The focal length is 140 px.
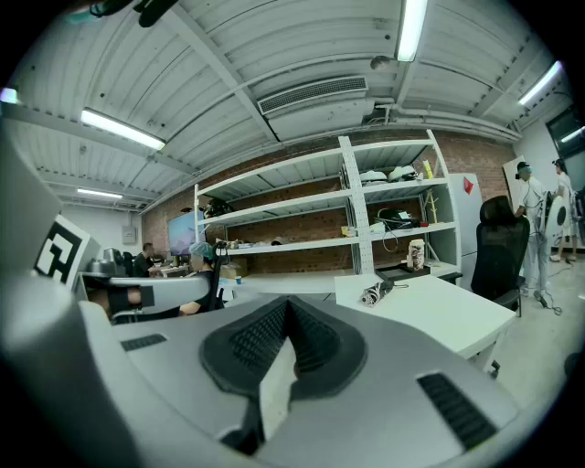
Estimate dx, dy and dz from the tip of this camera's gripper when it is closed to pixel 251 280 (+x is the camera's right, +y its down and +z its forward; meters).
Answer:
(-0.514, 0.597, 1.626)

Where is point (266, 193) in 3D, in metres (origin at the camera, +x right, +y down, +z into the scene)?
(-0.384, -0.580, 2.076)

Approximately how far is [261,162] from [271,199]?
0.709m

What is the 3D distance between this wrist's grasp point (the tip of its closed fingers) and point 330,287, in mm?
1261

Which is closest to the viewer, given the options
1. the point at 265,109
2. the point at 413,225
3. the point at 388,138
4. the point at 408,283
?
the point at 408,283

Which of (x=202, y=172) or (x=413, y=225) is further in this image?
(x=202, y=172)

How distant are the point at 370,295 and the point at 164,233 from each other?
4.405 meters

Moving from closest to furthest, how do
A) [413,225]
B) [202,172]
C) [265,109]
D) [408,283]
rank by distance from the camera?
[408,283] → [413,225] → [265,109] → [202,172]

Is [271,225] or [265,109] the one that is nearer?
[265,109]

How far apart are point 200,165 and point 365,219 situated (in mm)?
3254

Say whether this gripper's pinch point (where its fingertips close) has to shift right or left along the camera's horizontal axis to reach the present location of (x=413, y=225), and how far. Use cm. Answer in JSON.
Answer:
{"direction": "right", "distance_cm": 106.1}

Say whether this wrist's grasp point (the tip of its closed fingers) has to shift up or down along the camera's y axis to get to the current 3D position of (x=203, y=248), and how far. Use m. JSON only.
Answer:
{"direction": "down", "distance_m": 0.094}

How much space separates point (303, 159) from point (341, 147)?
37.7 centimetres

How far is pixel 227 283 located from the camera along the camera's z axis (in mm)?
1521

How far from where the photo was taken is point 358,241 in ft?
3.615

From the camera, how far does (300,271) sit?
1.909 meters

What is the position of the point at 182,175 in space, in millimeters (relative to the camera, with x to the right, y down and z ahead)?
(-2608, -1316, 2686)

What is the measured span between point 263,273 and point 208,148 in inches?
94.33

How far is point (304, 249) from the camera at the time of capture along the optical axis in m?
1.905

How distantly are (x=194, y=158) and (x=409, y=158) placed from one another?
3539 mm

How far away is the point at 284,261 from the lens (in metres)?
1.976

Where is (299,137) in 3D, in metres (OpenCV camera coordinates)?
(0.119, -1.394, 1.839)

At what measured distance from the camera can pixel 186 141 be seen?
5.677 ft

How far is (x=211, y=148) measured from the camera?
82.66 inches

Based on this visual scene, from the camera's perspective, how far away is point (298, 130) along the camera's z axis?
168.3 cm

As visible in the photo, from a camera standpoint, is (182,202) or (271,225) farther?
(182,202)

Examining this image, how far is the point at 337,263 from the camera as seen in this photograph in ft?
5.826
